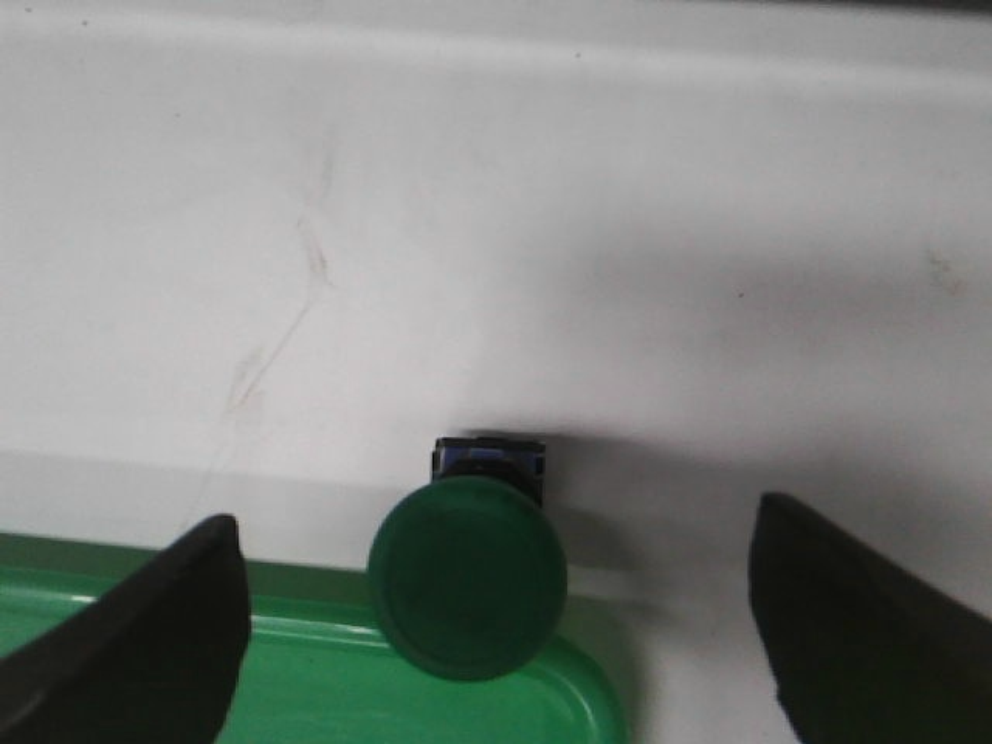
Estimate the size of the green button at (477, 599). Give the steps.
True size ~ 3.8 cm
Edges: (422, 489), (512, 669)
Size in pixels = sqrt((512 - 422)**2 + (669 - 489)**2) = 201 px
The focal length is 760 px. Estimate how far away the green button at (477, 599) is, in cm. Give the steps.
Depth = focal length * true size / size in pixels = 760 * 3.8 / 201 = 14.4 cm
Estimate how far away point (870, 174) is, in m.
0.217
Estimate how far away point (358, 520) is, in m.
0.222
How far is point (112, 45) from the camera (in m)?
0.228
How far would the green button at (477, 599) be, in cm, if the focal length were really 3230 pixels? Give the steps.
Depth = focal length * true size / size in pixels = 3230 * 3.8 / 201 = 61.1 cm
